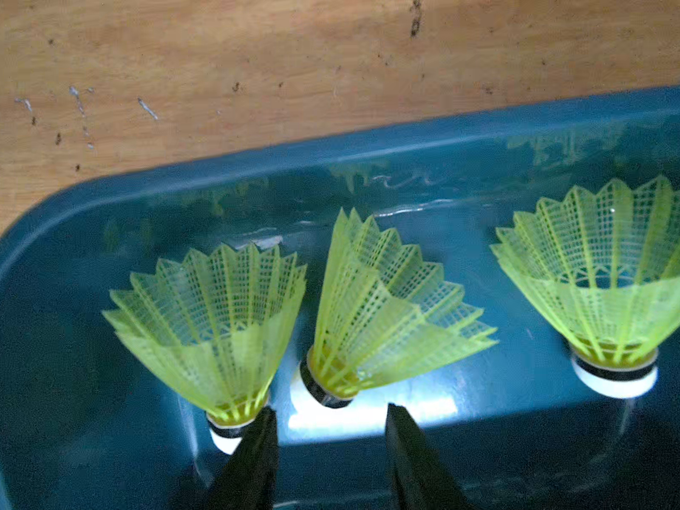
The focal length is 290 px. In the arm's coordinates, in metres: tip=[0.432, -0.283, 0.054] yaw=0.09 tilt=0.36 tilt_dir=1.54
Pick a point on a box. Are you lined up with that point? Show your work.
Box: at (42, 398)
Going straight down, the gripper lands at: (320, 361)
Error right in the image ~ -0.078 m
Error up in the image ~ 0.016 m (measured parallel to the ground, though from here the point appears below the landing spot)
Image right, in the arm's axes = (cos(yaw), sin(yaw)) = (cos(0.09), sin(0.09)) = (0.996, 0.090)
Image up, in the arm's axes = (-sin(yaw), cos(yaw)) = (-0.090, 0.996)
Move = error right * image right + error up * image up = -0.078 * (0.996, 0.090) + 0.016 * (-0.090, 0.996) = (-0.079, 0.009) m
Goal = tip + move = (0.432, -0.283) + (-0.079, 0.009) = (0.353, -0.274) m
Length of the move = sqrt((-0.079)**2 + 0.009**2) = 0.080 m
Lined up (within 0.02 m)? 0.080 >= 0.02, so no
